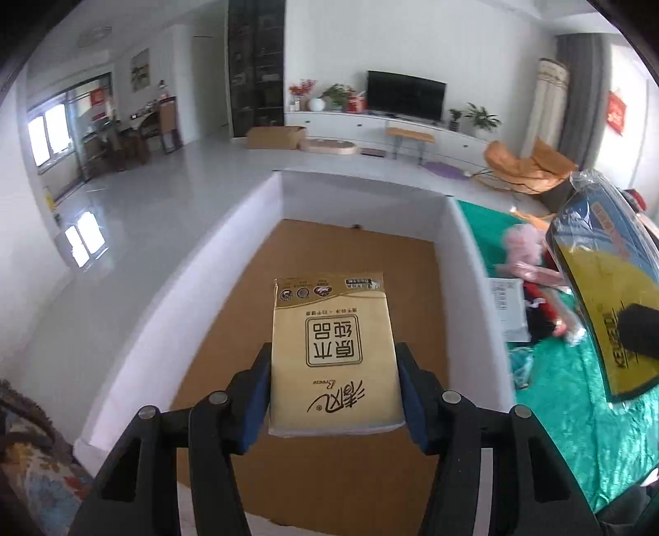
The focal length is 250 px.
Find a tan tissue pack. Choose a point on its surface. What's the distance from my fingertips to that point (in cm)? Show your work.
Where the fingertips would meet: at (332, 349), depth ≈ 13.1 cm
Tan tissue pack: at (335, 373), depth ≈ 10.0 cm
Ahead = object depth − fingertip depth = 10.0 − 13.1 = -3.1 cm
Right of the fingertips ≈ 0.1 cm
Down from the fingertips ≈ 0.2 cm
Total distance = √(ahead² + right² + down²) = √((-3.1)² + 0.1² + 0.2²) = 3.1 cm
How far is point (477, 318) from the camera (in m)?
0.23
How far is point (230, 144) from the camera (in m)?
2.78
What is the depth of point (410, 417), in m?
0.08
